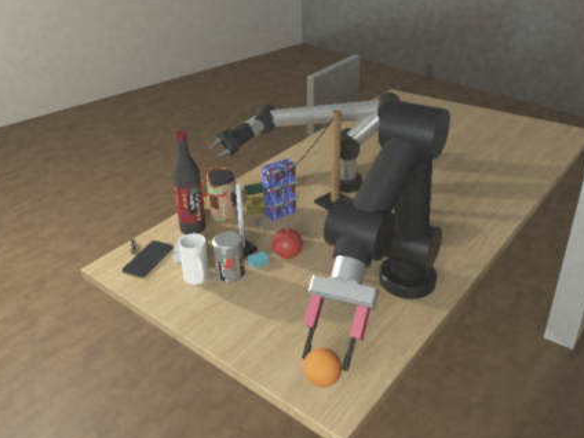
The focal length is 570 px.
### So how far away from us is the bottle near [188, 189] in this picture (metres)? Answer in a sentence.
It's about 1.53 m away.

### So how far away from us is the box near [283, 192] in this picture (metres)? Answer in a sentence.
It's about 1.64 m away.

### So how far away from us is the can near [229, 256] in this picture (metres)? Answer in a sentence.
It's about 1.38 m away.

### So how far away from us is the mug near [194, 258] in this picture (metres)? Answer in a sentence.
It's about 1.38 m away.

